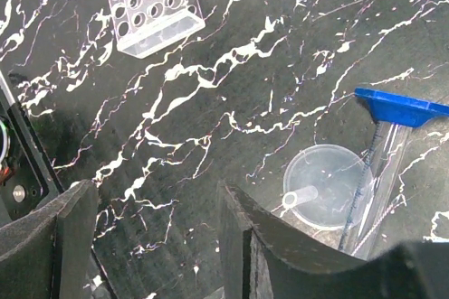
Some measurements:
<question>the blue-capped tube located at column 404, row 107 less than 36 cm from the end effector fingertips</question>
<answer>yes</answer>
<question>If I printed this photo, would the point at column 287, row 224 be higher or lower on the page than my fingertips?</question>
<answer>lower</answer>
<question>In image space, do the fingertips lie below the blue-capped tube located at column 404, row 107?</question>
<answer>yes</answer>
